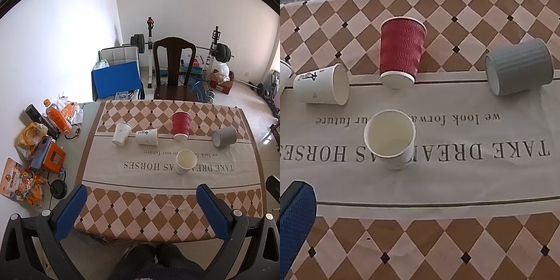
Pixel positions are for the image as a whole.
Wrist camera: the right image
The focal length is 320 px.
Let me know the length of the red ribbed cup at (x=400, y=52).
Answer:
approx. 13 cm
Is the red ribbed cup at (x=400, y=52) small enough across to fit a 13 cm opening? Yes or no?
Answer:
yes
